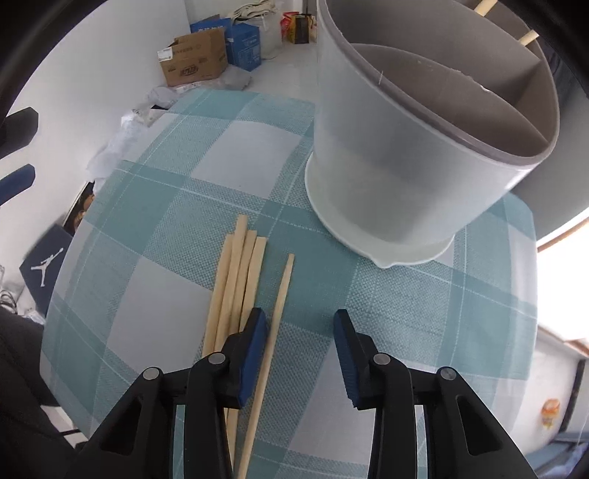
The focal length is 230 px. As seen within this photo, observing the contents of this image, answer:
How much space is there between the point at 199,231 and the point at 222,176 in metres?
0.05

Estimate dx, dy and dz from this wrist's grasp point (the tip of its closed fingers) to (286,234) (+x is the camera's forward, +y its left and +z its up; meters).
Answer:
(0.016, 0.011, 0.050)

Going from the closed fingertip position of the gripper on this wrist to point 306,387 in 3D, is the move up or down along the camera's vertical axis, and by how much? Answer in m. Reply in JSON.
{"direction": "down", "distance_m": 0.037}

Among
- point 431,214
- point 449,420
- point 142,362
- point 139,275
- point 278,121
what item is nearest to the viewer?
point 449,420

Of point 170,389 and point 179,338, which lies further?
point 179,338

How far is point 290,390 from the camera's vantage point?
11.2 centimetres

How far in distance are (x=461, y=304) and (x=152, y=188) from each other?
257mm

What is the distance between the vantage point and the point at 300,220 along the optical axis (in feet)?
0.49

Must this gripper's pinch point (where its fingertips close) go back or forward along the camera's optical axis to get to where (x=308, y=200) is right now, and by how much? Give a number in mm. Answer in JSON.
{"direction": "forward", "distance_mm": 25}

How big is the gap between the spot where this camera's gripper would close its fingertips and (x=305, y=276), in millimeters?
25

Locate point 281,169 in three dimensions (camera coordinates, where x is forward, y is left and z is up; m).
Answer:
(0.163, 0.015, 0.066)

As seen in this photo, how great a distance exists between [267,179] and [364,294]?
10.4 cm

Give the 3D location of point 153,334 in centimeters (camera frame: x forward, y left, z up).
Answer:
(11.7, 9.5, -5.0)

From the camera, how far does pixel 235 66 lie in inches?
31.14

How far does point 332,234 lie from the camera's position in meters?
0.13

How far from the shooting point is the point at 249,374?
7.8 centimetres

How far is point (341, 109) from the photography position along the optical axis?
0.06m

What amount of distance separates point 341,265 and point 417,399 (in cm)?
9.0

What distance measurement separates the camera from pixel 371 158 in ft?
0.24

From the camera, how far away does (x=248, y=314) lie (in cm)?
12.3

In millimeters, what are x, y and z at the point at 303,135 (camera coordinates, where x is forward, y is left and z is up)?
(178, -2, 105)

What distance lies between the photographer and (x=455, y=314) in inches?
5.06

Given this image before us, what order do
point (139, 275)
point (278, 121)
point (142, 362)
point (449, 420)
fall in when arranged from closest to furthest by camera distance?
point (449, 420)
point (142, 362)
point (139, 275)
point (278, 121)

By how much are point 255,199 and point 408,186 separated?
4.27 inches

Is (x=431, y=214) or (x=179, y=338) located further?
(x=179, y=338)

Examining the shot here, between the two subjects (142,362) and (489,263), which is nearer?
(142,362)

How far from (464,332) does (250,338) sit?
142 millimetres
